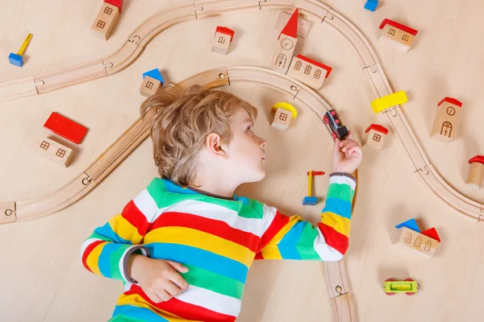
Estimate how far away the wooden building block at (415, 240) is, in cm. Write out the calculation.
Endpoints: (392, 232), (436, 249)
True size ≈ 11.3 cm
Size in the image = √((436 − 392)² + (249 − 232)²) = 47 px
Focal length ≈ 460 px
Depth = focal length × true size / size in the image = 460 × 11.3 / 47 = 110.6 cm
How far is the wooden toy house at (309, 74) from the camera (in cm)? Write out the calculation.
Endpoints: (290, 62), (325, 79)
True size ≈ 10.3 cm
Size in the image = √((325 − 290)² + (79 − 62)²) = 39 px
Depth = focal length × true size / size in the image = 460 × 10.3 / 39 = 121.5 cm
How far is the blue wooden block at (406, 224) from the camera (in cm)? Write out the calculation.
Endpoints: (394, 226), (420, 231)
True size ≈ 6.4 cm
Size in the image = √((420 − 394)² + (231 − 226)²) = 26 px
Depth = focal length × true size / size in the image = 460 × 6.4 / 26 = 113.2 cm
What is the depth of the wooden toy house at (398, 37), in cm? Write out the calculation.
Endpoints: (378, 27), (413, 42)
True size ≈ 10.4 cm
Size in the image = √((413 − 378)² + (42 − 27)²) = 38 px
Depth = focal length × true size / size in the image = 460 × 10.4 / 38 = 125.9 cm
